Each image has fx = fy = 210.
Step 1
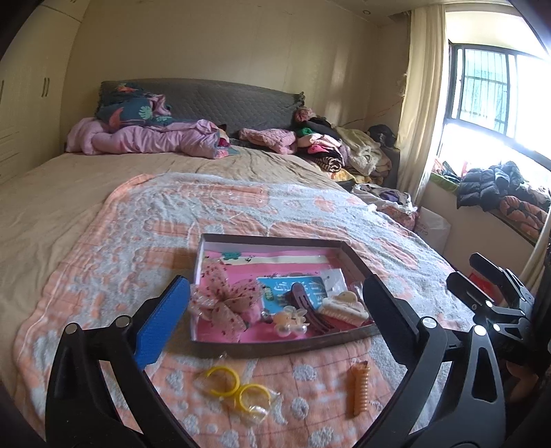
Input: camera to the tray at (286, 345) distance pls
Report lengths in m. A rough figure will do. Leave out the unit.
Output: 0.2
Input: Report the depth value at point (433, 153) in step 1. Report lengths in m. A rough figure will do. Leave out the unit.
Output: 1.4
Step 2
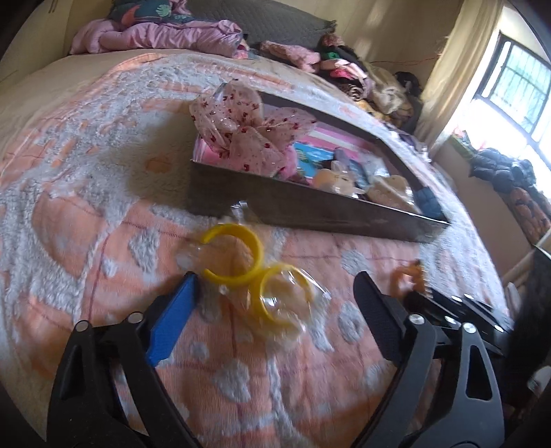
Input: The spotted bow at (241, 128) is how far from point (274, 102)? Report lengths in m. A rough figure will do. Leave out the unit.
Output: 0.2
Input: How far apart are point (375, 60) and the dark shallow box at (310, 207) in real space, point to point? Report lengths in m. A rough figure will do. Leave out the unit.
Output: 2.7
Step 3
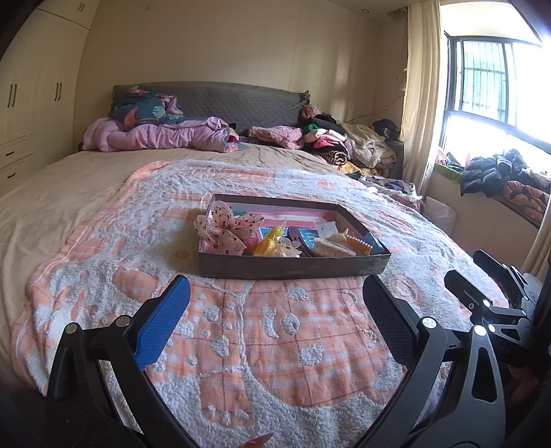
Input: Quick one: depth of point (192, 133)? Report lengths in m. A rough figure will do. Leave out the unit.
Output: 1.2
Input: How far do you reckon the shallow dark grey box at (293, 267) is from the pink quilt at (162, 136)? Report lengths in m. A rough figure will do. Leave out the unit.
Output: 1.3
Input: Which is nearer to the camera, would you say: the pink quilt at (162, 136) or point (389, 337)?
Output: point (389, 337)
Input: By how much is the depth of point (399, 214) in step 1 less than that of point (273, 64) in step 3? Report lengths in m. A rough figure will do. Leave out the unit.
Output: 0.6
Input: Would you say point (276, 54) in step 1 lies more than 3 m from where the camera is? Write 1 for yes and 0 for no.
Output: 0
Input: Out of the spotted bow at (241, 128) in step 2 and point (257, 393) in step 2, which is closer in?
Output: point (257, 393) in step 2
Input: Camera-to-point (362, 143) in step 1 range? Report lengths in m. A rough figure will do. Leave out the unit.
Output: 1.7
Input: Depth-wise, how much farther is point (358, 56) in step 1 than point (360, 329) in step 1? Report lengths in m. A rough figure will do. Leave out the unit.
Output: 1.7
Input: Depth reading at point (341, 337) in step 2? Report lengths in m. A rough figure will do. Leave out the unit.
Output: 0.1
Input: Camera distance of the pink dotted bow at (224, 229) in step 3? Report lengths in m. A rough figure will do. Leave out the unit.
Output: 0.3
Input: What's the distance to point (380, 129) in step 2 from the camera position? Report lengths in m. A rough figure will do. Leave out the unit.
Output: 0.6
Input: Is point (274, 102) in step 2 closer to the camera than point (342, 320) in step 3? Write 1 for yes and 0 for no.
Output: 0
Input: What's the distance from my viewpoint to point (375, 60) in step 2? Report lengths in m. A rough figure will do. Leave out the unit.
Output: 1.8
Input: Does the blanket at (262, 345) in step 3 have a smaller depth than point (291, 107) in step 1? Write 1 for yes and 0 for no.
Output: 1
